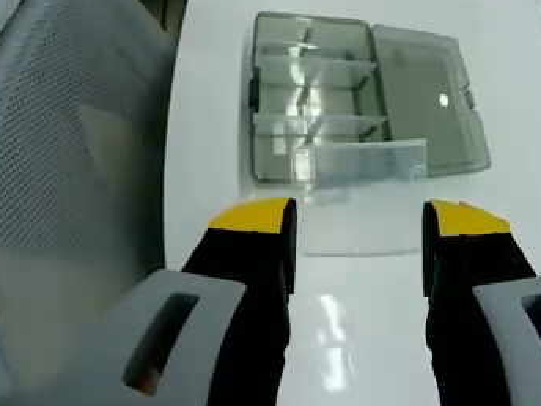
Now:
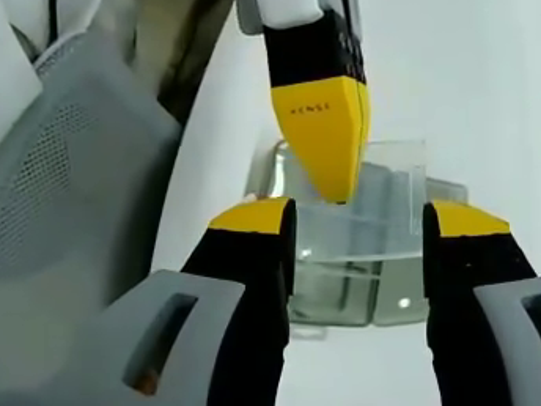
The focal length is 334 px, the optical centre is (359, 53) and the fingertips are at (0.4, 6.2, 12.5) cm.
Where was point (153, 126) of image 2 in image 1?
[148, 35]
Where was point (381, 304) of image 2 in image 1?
[400, 164]
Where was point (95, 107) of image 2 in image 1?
[94, 1]
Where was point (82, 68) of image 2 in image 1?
out of view
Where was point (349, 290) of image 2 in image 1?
[366, 159]
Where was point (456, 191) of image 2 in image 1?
[448, 45]
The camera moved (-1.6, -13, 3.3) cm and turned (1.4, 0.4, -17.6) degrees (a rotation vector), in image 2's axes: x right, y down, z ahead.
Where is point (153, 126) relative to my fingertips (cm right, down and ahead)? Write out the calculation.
In image 1: (148, 35)
Lens distortion: too large to triangulate
Depth by eye: about 23.3 cm
Right of the camera: about -17.0 cm
Down from the camera: about 6.0 cm
From the fingertips = (right, down, depth) - fingertips = (-17.0, 6.0, 23.3) - (0.4, 6.2, 12.5) = (-17.4, -0.2, 10.8) cm
Is that point where the fingertips would close? no
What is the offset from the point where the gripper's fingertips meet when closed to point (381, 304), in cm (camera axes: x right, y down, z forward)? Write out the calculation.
In image 1: (400, 164)
Lens distortion: too large to triangulate
Depth by eye: about 25.3 cm
Right of the camera: about 2.1 cm
Down from the camera: about 24.0 cm
From the fingertips = (right, down, depth) - fingertips = (2.1, 24.0, 25.3) - (0.4, 6.2, 12.5) = (1.7, 17.8, 12.8) cm
Is that point where the fingertips would close? no
